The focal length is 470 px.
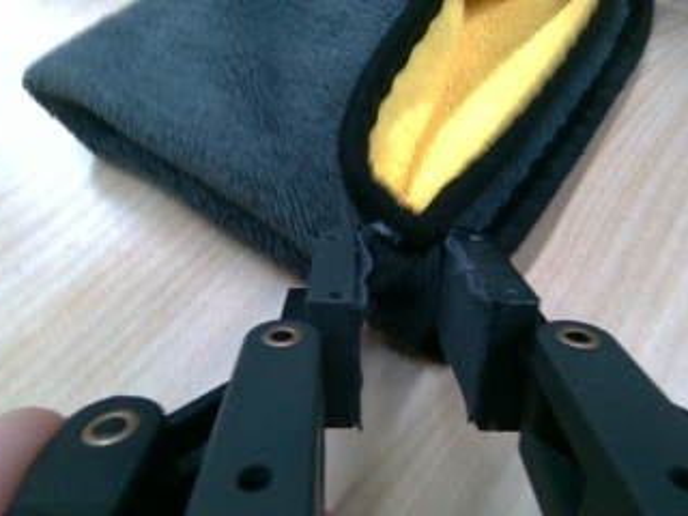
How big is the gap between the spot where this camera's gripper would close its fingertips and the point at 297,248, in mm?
27

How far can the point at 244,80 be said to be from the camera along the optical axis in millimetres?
147

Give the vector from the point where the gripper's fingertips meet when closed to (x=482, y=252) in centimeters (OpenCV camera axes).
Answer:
(1.5, -0.9, -2.3)

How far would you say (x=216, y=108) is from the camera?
5.49 inches

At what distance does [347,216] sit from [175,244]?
0.056m

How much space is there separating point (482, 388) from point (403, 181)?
6.5cm

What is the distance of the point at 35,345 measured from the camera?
121mm

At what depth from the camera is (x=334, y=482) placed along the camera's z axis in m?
0.102

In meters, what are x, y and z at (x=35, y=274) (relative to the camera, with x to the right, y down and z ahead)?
(-0.086, 0.005, 0.132)

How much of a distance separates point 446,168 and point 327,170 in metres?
0.032

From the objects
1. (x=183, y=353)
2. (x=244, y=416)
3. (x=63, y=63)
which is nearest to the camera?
(x=244, y=416)

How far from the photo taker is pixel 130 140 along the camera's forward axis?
5.64 inches

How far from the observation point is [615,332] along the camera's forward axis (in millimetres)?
117

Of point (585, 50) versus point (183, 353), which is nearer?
point (183, 353)

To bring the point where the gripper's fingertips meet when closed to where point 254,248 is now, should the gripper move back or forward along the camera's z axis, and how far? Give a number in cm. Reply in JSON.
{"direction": "forward", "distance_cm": 2.0}

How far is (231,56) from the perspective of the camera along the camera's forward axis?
0.152 meters

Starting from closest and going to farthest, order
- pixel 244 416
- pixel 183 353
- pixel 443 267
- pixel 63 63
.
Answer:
pixel 244 416
pixel 443 267
pixel 183 353
pixel 63 63

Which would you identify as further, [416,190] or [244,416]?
[416,190]

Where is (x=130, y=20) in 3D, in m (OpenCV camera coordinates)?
(-0.073, -0.082, 0.161)

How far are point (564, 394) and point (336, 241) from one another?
5.0 cm

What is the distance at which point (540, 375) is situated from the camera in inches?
2.67

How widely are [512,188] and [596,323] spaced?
0.044 metres

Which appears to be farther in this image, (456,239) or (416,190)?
(416,190)

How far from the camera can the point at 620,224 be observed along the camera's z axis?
0.439ft

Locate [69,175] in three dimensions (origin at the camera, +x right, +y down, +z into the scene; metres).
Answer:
(-0.088, -0.027, 0.151)

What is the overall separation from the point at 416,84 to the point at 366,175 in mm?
52

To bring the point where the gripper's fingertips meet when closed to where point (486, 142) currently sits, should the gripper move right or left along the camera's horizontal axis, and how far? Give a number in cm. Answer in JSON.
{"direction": "right", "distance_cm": 2.9}
